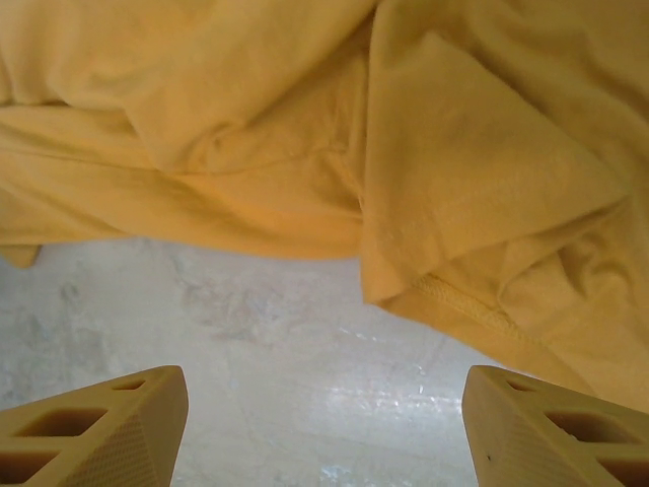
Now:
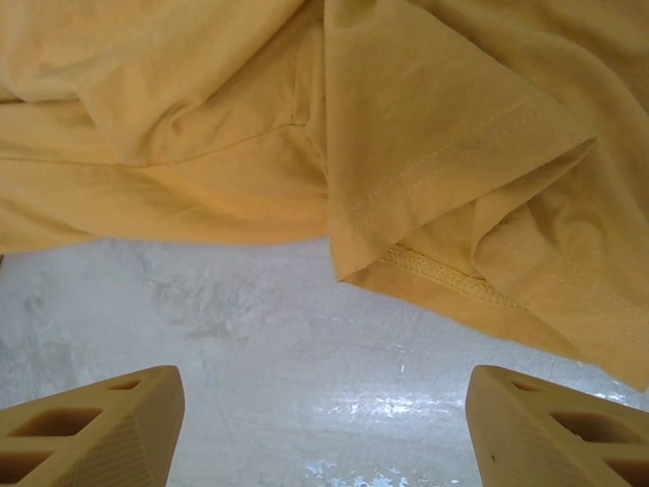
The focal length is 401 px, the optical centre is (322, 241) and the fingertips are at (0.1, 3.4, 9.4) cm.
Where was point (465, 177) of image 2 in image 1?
[497, 220]
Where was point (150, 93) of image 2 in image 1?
[192, 110]
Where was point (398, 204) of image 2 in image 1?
[429, 238]
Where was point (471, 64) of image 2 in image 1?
[511, 114]
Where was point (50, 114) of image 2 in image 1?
[93, 119]
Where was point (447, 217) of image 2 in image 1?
[476, 254]
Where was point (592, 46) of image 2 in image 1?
[633, 101]
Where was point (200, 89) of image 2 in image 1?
[242, 111]
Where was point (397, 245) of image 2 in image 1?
[425, 274]
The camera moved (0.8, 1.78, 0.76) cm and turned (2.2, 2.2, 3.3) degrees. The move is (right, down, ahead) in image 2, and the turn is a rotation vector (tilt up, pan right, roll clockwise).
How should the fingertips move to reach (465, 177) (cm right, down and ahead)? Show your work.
In image 1: (497, 220)
Lens distortion: small
With the camera's turn undone = (497, 220) rotated by (-2.2, -2.2, -3.3) degrees = (478, 226)
Disparity in y = 226 - 177 = 49 px
Pixels from centre = 226 - 241 = -15 px
Depth = (focal length · move down - pixels from centre · move ahead) / disparity = (401 · 1.78 - (-15) · 0.76) / 49 = (713.78 - (-11.4)) / 49 = 725.18 / 49 = 14.8 cm
Right of the camera = (x - centre x) · depth / focal length = (465 - 322) · 14.8 / 401 = 5.3 cm
Down from the camera = (y - centre y) · depth / focal length = (177 - 241) · 14.8 / 401 = -2.4 cm
Offset = (right, down, depth) - fingertips = (5.3, -2.4, 14.8) - (0.1, 3.4, 9.4) = (5.2, -5.8, 5.4) cm
Is that point where the fingertips would close? no
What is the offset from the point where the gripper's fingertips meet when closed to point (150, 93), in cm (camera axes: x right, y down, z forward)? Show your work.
In image 1: (192, 110)
Lens distortion: small
With the camera's turn undone = (192, 110) rotated by (-2.2, -2.2, -3.3) degrees = (169, 133)
Disparity in y = 133 - 93 = 40 px
Pixels from centre = 133 - 241 = -108 px
Depth = (focal length · move down - pixels from centre · move ahead) / disparity = (401 · 1.78 - (-108) · 0.76) / 40 = (713.78 - (-82.08)) / 40 = 795.86 / 40 = 19.9 cm
Right of the camera = (x - centre x) · depth / focal length = (150 - 322) · 19.9 / 401 = -8.5 cm
Down from the camera = (y - centre y) · depth / focal length = (93 - 241) · 19.9 / 401 = -7.3 cm
Offset = (right, down, depth) - fingertips = (-8.5, -7.3, 19.9) - (0.1, 3.4, 9.4) = (-8.6, -10.7, 10.5) cm
Is that point where the fingertips would close? no
